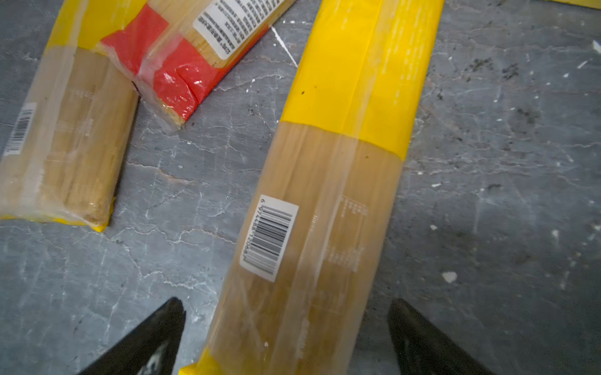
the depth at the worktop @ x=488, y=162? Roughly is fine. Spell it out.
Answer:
fourteen centimetres
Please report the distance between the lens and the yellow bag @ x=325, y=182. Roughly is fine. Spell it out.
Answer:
twelve centimetres
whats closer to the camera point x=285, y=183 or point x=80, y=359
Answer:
point x=285, y=183
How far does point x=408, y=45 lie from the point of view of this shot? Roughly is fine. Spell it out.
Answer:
thirteen centimetres
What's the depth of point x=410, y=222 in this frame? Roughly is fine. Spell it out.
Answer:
thirteen centimetres
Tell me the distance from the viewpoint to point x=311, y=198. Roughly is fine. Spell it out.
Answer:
eleven centimetres
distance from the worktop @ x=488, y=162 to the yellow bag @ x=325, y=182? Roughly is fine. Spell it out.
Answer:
eleven centimetres
